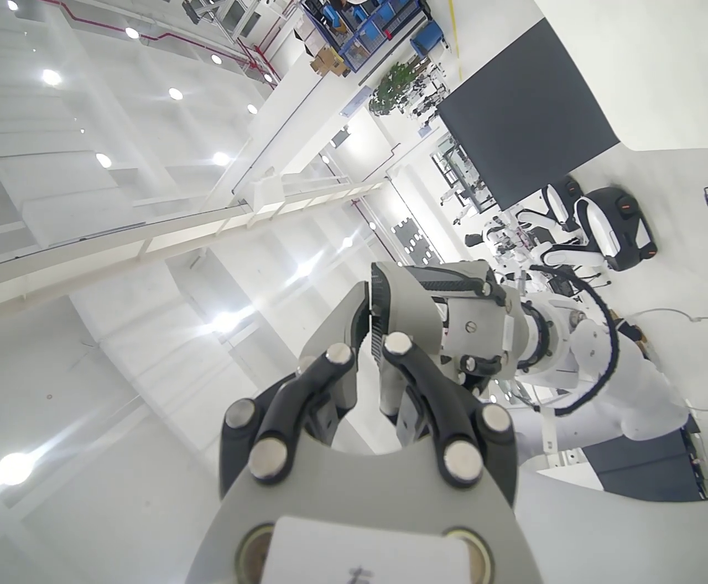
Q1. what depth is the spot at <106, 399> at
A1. 2.41 meters or so.

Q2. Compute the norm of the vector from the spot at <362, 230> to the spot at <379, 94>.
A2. Estimated: 3.03 meters.

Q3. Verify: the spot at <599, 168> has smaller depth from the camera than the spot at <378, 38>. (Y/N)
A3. Y.

